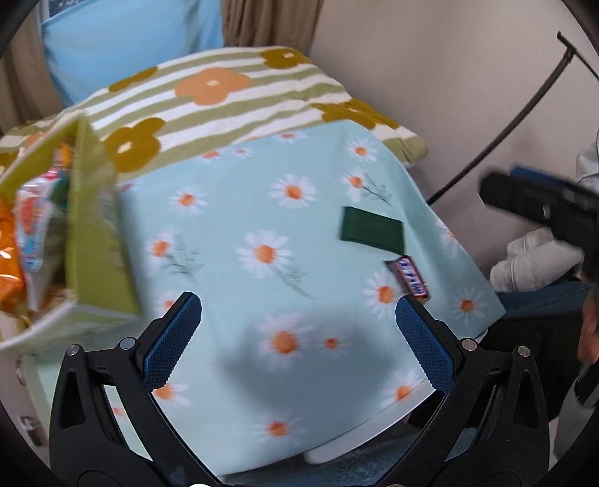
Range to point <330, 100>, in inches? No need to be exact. about 28 inches
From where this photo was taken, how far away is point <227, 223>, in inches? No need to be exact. about 11 inches
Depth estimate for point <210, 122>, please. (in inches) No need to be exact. about 24 inches
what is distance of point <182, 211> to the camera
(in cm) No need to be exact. about 28 centimeters
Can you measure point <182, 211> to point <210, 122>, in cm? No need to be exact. about 45 centimeters
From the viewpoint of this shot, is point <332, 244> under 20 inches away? yes
